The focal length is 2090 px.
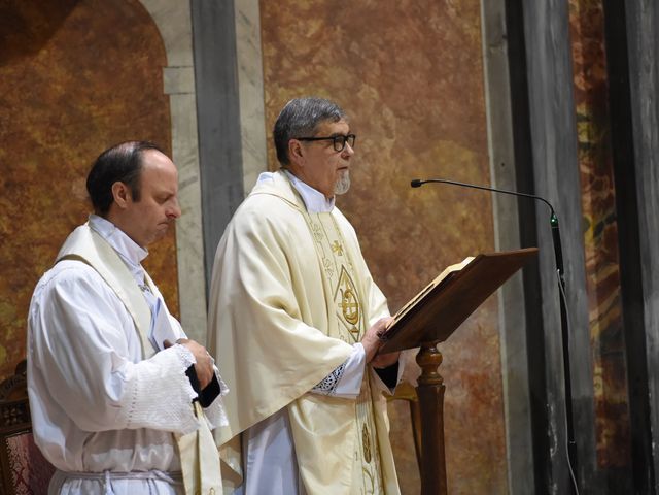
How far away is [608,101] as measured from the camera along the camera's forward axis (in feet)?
40.8

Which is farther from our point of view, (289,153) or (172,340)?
(289,153)

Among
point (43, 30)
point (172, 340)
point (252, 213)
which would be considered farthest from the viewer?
point (43, 30)

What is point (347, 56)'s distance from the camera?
1167 cm

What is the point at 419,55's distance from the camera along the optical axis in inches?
474

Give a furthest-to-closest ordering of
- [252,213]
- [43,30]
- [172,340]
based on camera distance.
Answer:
[43,30] → [252,213] → [172,340]

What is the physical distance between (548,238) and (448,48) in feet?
4.12

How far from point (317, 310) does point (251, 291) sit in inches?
16.9

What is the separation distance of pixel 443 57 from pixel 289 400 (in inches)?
193

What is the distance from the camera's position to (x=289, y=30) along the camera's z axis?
11.4 metres

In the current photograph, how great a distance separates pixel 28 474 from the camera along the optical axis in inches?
274

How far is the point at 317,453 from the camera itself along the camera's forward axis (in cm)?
757

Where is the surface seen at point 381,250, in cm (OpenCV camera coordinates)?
(29, 1, 1173)

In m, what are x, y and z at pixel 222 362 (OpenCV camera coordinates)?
(-0.39, 0.42, 7.74)

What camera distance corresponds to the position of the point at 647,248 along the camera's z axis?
11992 millimetres

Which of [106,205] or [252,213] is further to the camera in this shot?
[252,213]

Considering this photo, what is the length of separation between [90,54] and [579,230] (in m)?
3.21

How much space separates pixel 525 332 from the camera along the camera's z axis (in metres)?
12.2

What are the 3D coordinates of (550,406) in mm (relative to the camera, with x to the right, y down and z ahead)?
(1257, 905, 11898)

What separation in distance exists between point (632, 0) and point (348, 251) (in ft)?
13.4

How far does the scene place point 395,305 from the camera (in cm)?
1175

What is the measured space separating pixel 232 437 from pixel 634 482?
5.06 metres
